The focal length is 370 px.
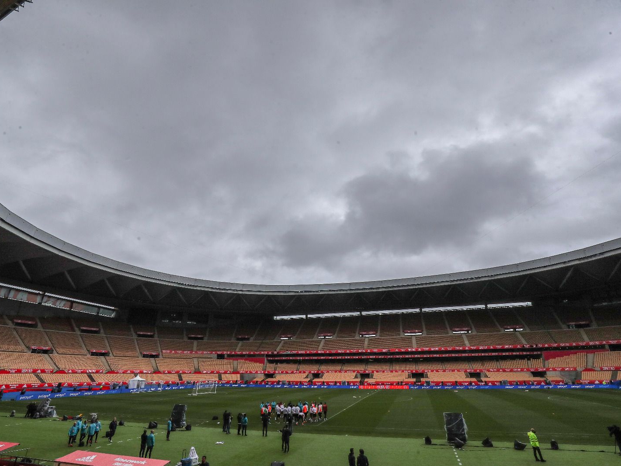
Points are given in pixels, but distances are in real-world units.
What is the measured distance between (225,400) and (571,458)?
29.4 m

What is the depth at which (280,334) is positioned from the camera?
77074mm

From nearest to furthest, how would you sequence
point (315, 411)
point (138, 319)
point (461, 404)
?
1. point (315, 411)
2. point (461, 404)
3. point (138, 319)

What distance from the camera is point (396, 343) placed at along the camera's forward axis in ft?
215

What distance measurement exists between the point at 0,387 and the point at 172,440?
34.1 meters

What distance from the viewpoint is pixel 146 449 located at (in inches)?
596

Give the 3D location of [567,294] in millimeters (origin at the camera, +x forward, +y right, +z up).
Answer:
(63952, 44189, -10583)

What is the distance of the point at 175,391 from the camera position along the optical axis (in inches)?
1822

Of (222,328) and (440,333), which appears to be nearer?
(440,333)

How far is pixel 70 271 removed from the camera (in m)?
52.9

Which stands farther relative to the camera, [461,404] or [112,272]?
[112,272]

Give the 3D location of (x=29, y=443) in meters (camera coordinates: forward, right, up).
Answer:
(16.51, -12.92, -9.65)

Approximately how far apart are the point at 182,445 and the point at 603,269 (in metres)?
59.2

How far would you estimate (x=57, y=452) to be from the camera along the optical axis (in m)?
15.1

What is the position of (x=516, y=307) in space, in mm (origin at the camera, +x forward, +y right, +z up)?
(68800, 38241, -13857)

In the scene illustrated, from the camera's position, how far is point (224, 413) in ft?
64.6

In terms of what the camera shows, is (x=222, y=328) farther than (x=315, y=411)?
Yes

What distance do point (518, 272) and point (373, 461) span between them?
2020 inches

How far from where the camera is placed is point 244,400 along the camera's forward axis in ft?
118

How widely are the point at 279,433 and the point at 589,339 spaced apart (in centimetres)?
5652

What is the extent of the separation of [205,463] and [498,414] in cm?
2199

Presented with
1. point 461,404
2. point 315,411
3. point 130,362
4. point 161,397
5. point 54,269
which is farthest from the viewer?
point 130,362

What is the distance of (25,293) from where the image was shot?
55.9 meters
